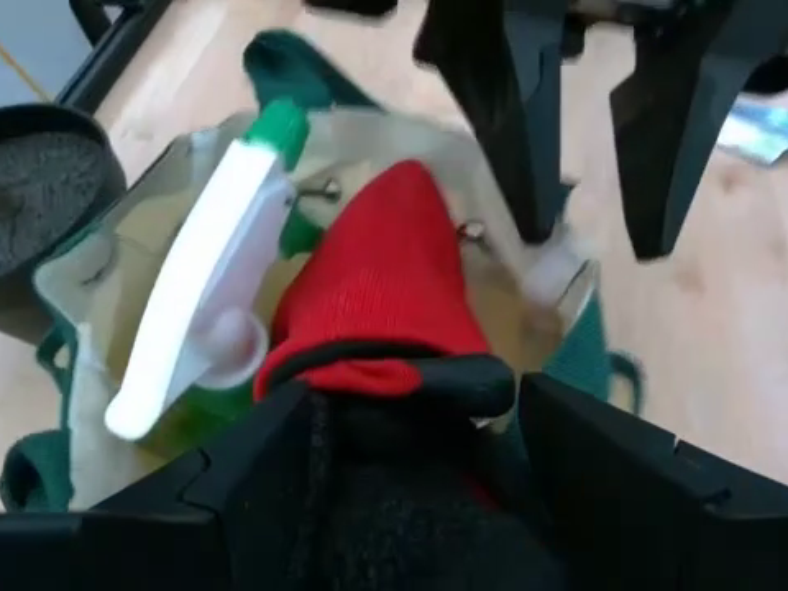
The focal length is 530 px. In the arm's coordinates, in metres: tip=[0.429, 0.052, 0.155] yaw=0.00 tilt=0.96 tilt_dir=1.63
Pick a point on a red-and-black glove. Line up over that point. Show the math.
Red-and-black glove: at (383, 281)
Going straight down, the gripper lands at: (411, 394)
Gap right in the picture ≈ -0.005 m
Gap up in the picture ≈ 0.027 m
Picture right, in the arm's axes = (cos(yaw), sin(yaw)) = (cos(0.00), sin(0.00)) = (1.000, 0.000)
Picture up, in the arm's axes = (-sin(yaw), cos(yaw)) = (0.000, 1.000)
Move = gap right * picture right + gap up * picture up = -0.005 * (1.000, 0.000) + 0.027 * (0.000, 1.000) = (-0.005, 0.027) m
New position = tip + move = (0.429, 0.052) + (-0.005, 0.027) = (0.424, 0.079) m
Length of the move = sqrt((-0.005)^2 + 0.027^2) = 0.027 m
Already lined up (within 0.02 m)? 0.027 >= 0.02, so no
